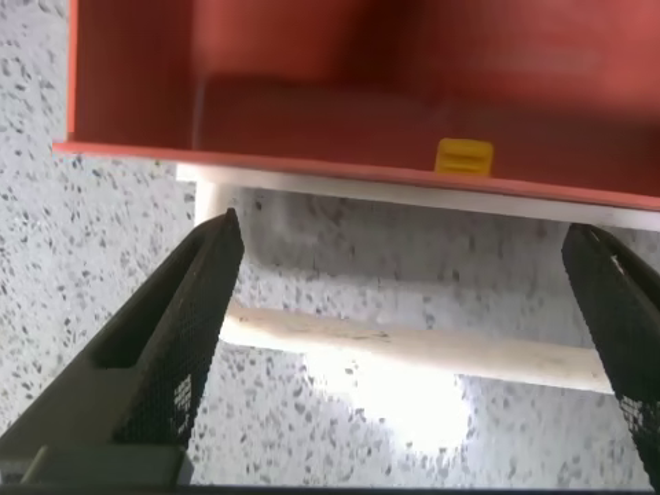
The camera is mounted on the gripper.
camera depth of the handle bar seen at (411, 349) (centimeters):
13.9
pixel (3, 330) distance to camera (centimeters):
20.2
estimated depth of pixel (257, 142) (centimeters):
16.4
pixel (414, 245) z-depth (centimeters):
16.8
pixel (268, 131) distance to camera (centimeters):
16.3
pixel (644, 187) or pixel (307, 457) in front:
pixel (644, 187)
